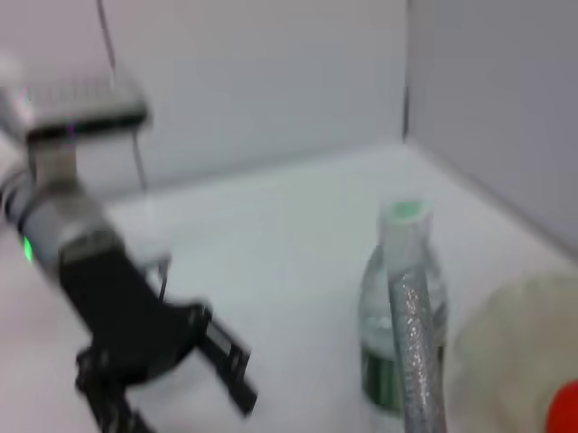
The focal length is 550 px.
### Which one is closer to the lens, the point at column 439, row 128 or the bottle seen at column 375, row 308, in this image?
the bottle seen at column 375, row 308

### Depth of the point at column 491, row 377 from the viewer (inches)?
roughly 16.0 inches

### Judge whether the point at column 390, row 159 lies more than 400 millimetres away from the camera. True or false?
true

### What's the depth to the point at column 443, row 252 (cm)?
roughly 59.1 centimetres

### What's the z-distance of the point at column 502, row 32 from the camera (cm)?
roughly 59.4 centimetres

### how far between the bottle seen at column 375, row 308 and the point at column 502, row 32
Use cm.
roughly 39.1 centimetres

